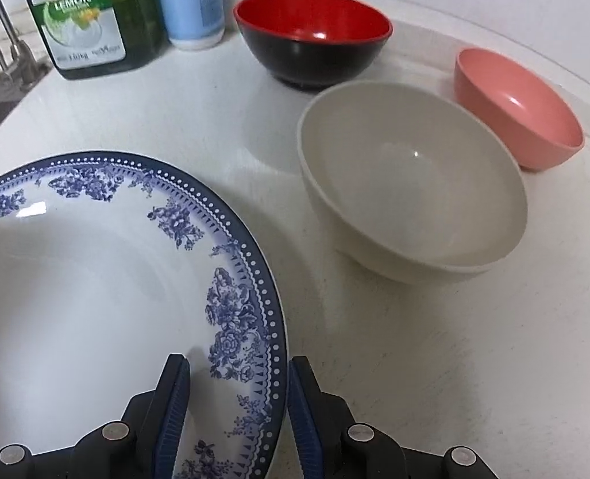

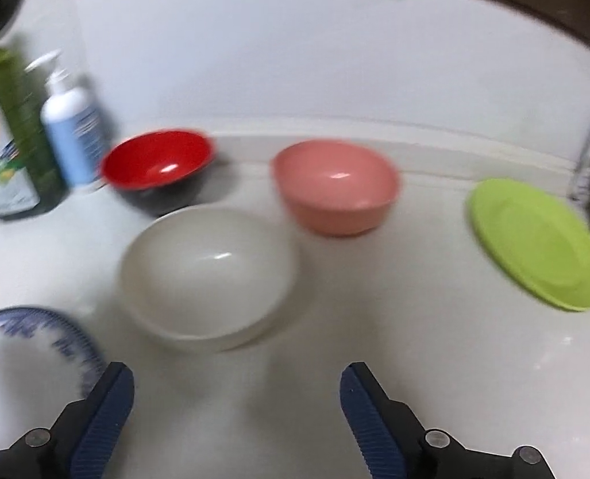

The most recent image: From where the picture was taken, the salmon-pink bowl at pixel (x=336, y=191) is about 386 millimetres away.
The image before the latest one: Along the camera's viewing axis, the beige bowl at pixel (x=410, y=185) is 223 millimetres out.
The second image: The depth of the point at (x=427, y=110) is 413 millimetres.
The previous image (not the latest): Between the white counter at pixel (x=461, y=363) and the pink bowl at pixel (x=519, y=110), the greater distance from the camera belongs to the pink bowl.
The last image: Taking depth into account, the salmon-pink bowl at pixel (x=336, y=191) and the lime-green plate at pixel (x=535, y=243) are 268 millimetres apart.
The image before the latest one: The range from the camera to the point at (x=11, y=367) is 113 millimetres.
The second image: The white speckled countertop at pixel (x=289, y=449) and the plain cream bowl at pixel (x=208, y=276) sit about 162 millimetres from each other.
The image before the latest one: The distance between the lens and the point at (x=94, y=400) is 111 millimetres.
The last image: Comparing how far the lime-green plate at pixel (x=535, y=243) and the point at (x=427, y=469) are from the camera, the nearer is the point at (x=427, y=469).
